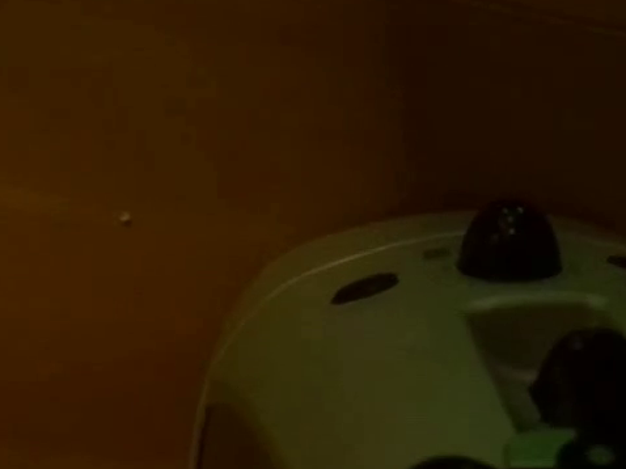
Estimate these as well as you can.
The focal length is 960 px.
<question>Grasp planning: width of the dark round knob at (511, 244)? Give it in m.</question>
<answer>0.024 metres</answer>
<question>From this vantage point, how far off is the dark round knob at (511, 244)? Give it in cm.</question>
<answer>23.8 centimetres</answer>
